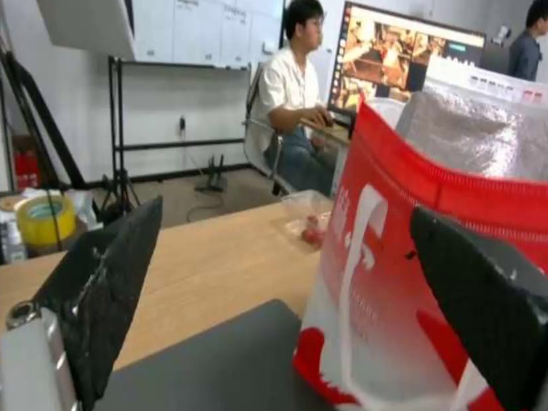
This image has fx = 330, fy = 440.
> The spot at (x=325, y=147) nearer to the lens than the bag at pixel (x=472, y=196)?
no
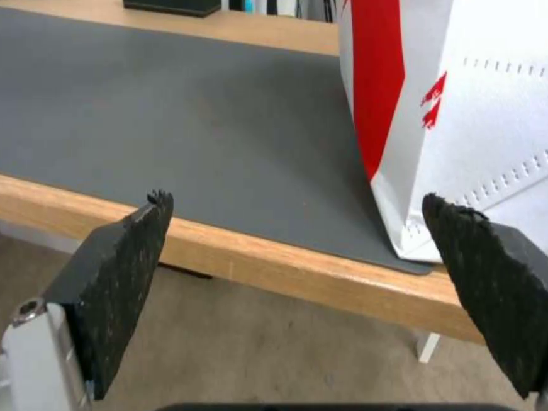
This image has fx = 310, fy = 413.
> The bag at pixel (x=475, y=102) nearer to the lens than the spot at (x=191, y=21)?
yes
